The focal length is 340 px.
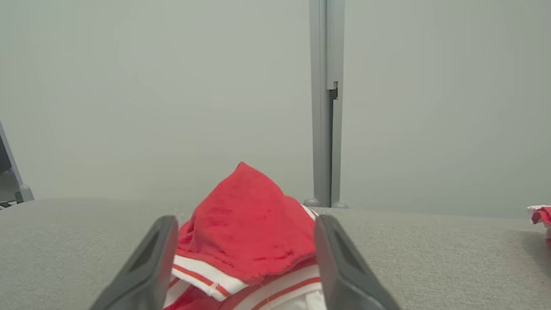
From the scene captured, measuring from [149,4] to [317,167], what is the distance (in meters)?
0.517

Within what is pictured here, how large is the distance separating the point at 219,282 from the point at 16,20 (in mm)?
1033

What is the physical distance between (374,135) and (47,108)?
0.872 metres

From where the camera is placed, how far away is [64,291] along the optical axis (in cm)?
29.5

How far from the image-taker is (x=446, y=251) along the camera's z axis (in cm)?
34.5

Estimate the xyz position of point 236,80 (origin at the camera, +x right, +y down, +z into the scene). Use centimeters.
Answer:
(-8.8, -16.2, 76.3)

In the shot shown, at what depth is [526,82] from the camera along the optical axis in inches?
24.11

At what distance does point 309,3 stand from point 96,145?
658mm

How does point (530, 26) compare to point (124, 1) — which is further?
point (124, 1)

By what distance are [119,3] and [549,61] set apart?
0.840 metres

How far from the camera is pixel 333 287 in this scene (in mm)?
84

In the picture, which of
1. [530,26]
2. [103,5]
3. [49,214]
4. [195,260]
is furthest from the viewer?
[103,5]

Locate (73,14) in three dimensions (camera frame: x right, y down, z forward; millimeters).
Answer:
(-492, -344, 817)

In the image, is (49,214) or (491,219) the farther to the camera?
(49,214)

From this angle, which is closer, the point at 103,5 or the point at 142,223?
the point at 142,223

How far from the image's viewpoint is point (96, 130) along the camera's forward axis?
89.6 centimetres

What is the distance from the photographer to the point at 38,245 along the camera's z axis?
386 millimetres

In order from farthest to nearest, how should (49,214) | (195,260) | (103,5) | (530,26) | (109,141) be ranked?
(109,141), (103,5), (530,26), (49,214), (195,260)

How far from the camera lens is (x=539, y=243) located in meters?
0.355

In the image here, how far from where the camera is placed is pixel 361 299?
0.076 m

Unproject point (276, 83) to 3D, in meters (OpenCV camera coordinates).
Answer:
(0.001, -0.150, 0.743)

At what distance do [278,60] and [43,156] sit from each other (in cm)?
77.6

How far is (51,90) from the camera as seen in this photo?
0.895 meters
